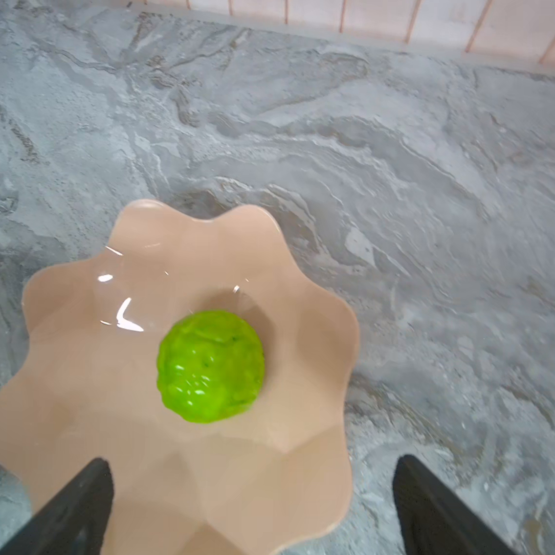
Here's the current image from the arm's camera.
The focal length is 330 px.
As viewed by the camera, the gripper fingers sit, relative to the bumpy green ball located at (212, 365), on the right.
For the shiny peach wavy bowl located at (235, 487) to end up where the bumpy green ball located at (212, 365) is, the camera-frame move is 1 cm to the left, 9 cm up and 3 cm back.
